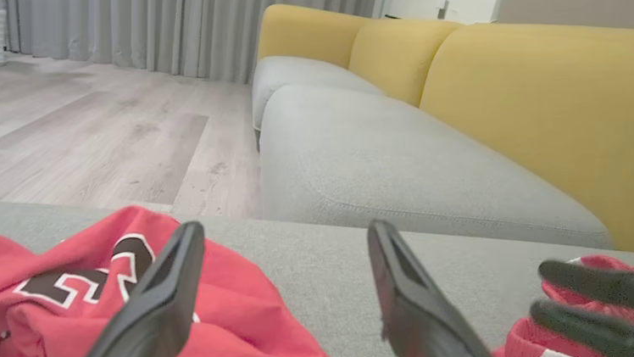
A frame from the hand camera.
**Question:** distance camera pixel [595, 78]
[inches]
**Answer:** 35.1

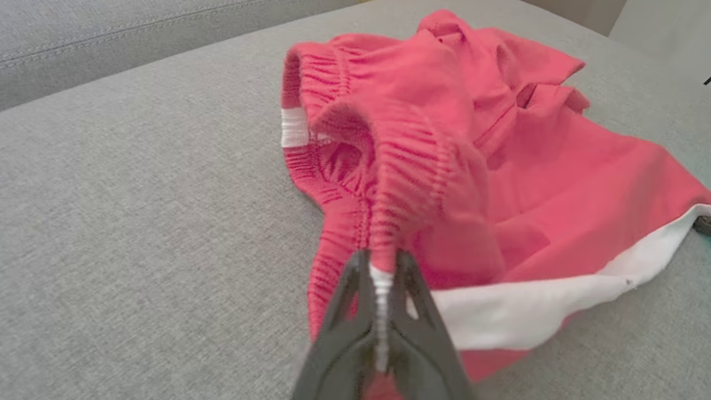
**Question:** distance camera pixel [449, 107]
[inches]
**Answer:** 6.4

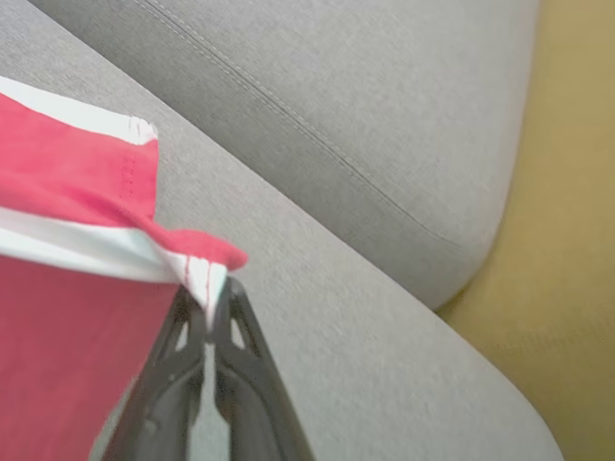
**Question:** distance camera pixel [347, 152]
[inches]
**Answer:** 15.8

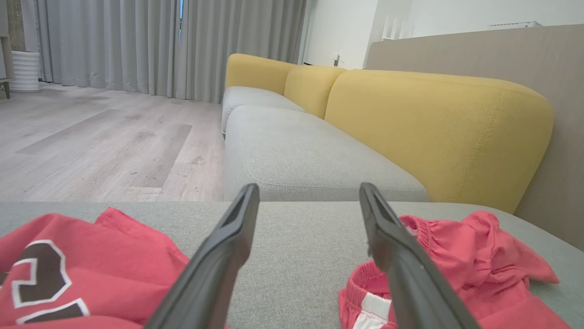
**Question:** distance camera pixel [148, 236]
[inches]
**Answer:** 10.6

